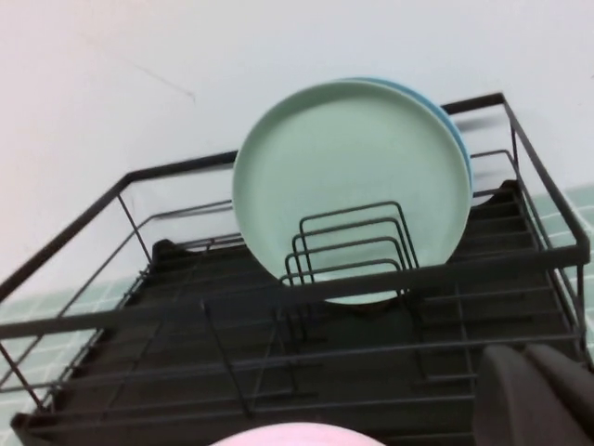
Input: In three-dimensional space, how far apart are the spot at (261, 178) and the spot at (560, 77)? Use cm.
Output: 28.6
Input: Between the spot at (102, 405) and the spot at (590, 131), which is at greater depth?
Output: spot at (590, 131)
Input: distance camera the spot at (37, 224)
Use cm.
Output: 70.2
Input: Could you estimate how far the spot at (23, 300) is from the camera? Use cm.
Output: 69.5
Input: Which one is more in the foreground, the spot at (453, 420) or the spot at (261, 178)?
Output: spot at (453, 420)
